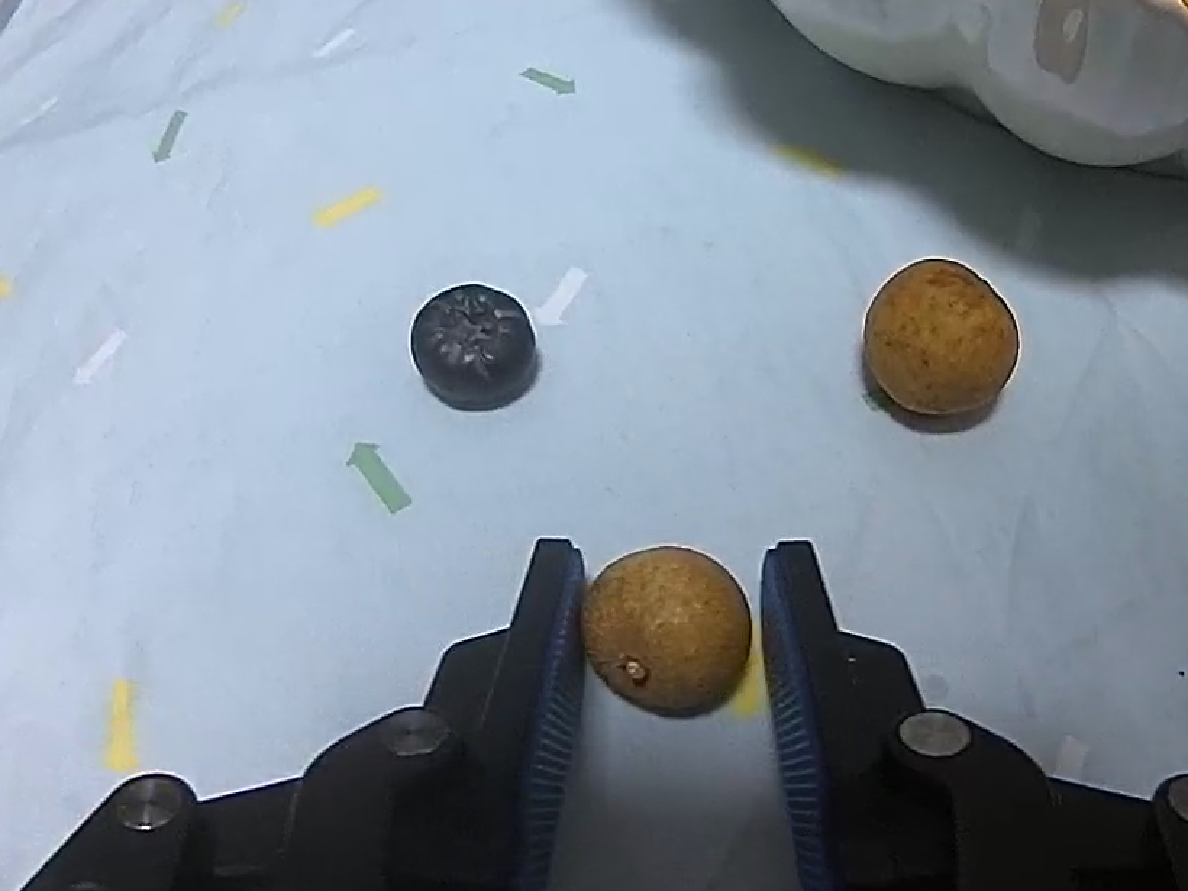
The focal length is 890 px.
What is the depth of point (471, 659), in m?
0.095
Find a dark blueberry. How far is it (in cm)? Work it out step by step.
Location: (474, 346)
Edge pixels: (446, 290), (504, 406)
Apparent span = √((504 - 446)² + (406 - 290)²) = 130 px
Real span ≈ 2.2 cm
Depth = focal length · real span / apparent span = 890 · 2.2 / 130 = 15.1 cm
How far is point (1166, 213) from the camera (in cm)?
17.8
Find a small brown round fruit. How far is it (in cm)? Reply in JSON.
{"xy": [667, 629], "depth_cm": 10.7}
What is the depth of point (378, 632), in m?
0.123
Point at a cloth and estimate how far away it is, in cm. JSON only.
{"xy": [219, 167], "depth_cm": 18.8}
